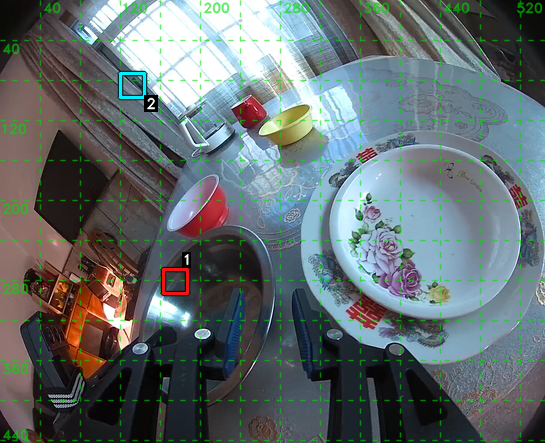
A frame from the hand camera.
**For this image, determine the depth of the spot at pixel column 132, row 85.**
Approximately 70.1 cm.

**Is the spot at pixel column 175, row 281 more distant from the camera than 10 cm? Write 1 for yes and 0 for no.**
1

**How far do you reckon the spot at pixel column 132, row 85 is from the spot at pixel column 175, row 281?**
Approximately 114.1 cm.

